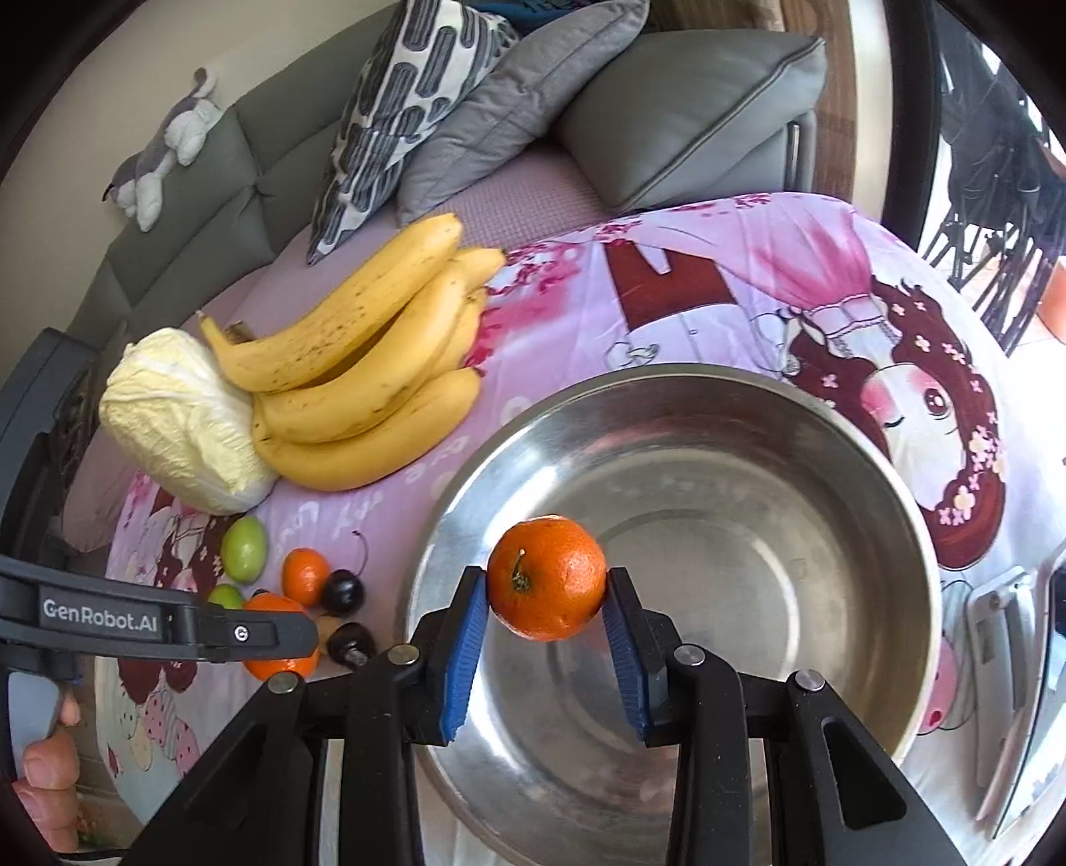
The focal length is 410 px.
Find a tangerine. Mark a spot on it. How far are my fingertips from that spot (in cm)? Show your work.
Where the fingertips would meet: pixel (543, 581), depth ≈ 12.9 cm
Tangerine: pixel (545, 569), depth ≈ 10.7 cm
Forward = object depth - fingertip depth = 10.7 - 12.9 = -2.2 cm
Right of the fingertips ≈ 0.0 cm
Down from the fingertips ≈ -1.0 cm
Total distance = √(forward² + right² + down²) = √((-2.2)² + 0.0² + (-1.0)²) = 2.4 cm
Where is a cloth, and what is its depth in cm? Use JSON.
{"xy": [786, 287], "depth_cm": 22.0}
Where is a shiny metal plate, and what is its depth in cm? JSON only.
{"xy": [753, 518], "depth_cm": 16.7}
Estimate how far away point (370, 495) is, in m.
0.242
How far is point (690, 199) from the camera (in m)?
0.310
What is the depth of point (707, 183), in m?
0.297
